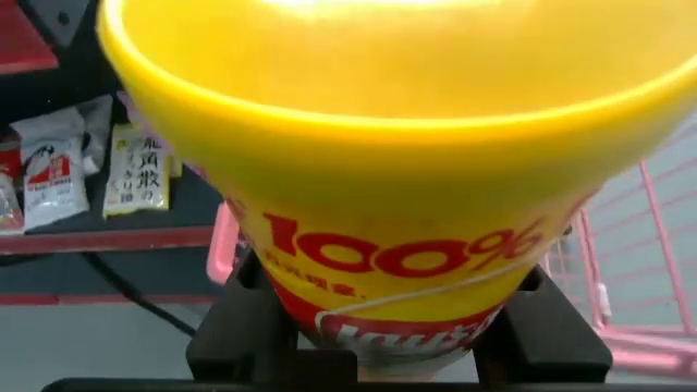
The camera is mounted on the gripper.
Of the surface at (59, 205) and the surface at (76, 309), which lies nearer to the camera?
The surface at (59, 205).

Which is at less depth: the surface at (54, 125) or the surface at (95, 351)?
The surface at (54, 125).

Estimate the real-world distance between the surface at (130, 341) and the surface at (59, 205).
574 millimetres.

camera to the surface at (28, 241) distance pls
669 millimetres.

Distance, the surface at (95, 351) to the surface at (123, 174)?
724 millimetres.

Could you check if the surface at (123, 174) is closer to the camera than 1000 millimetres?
Yes.

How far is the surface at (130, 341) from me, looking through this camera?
1041 millimetres.

